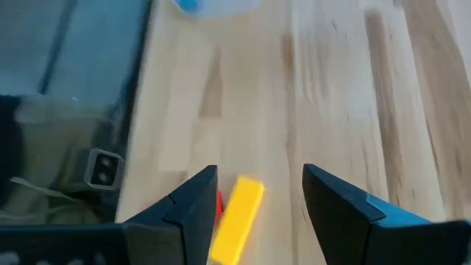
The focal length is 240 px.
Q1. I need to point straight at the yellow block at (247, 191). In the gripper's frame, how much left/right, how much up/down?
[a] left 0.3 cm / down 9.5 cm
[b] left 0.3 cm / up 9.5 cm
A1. a

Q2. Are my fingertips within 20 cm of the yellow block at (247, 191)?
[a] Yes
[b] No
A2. a

